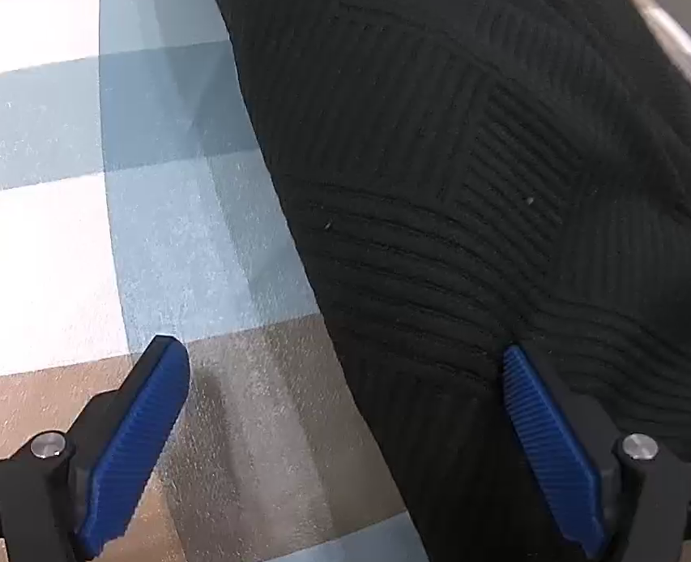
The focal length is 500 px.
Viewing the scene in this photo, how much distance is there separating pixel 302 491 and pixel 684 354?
142mm

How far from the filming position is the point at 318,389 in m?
0.142

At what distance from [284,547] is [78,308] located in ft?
0.292

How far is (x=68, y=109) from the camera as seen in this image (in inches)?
6.39

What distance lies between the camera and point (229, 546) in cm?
11.6

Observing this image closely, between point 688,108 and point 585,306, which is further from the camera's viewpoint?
point 688,108

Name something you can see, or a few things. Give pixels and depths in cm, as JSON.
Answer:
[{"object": "black knit garment", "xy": [486, 155], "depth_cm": 14.8}, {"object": "checked tablecloth", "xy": [17, 155], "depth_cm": 14.8}]

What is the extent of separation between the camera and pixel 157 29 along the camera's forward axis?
193mm

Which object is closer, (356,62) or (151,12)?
(356,62)

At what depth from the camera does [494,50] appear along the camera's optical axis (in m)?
0.160

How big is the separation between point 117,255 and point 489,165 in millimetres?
119

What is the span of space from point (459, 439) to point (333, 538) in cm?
4.4

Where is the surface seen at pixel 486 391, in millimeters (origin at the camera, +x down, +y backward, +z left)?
(29, -125, -36)

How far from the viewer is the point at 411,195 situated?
14.0cm

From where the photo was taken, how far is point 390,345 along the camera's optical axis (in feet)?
0.429

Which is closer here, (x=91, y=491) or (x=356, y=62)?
(x=91, y=491)

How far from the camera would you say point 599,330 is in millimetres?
149

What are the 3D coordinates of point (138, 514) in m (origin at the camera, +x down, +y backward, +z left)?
(0.063, -0.113, 0.053)
